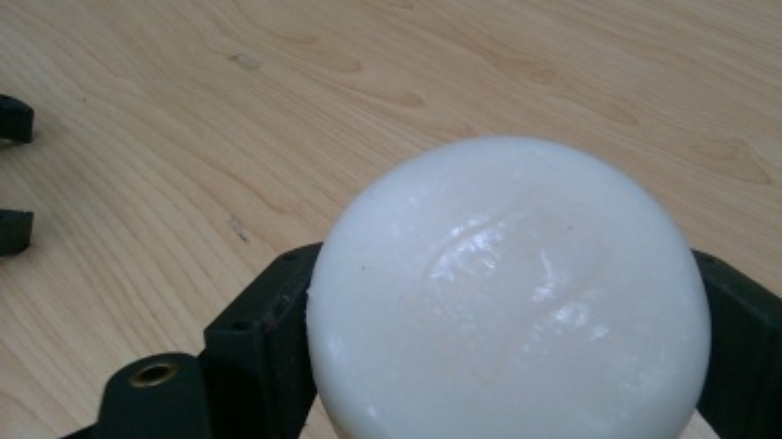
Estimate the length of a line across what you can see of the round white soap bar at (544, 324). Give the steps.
Real size: about 6.4 cm
Edges: (309, 324), (708, 324)
Apparent size = 708 - 309 = 399 px
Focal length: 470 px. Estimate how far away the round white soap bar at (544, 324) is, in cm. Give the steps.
Depth = focal length * real size / apparent size = 470 * 6.4 / 399 = 7.5 cm
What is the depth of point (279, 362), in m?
0.072
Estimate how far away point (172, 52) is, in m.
0.288
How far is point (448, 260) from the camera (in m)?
0.074
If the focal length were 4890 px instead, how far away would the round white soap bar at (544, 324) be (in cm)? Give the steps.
Depth = focal length * real size / apparent size = 4890 * 6.4 / 399 = 78.4 cm
